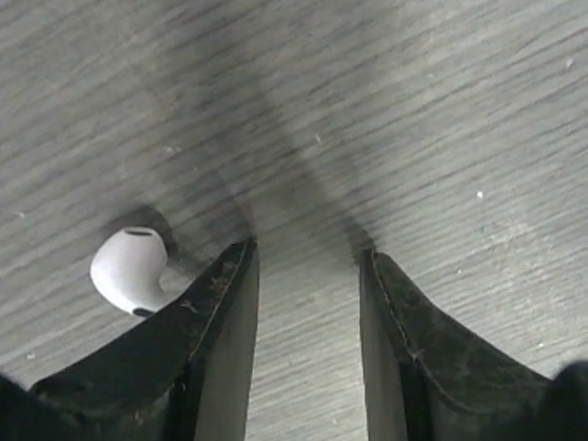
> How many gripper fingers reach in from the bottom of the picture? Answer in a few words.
Two fingers
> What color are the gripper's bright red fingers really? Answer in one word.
Black
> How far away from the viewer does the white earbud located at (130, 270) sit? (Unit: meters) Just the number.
0.138
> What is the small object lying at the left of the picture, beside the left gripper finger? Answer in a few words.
A small, rounded white object with dark slots, like an earbud
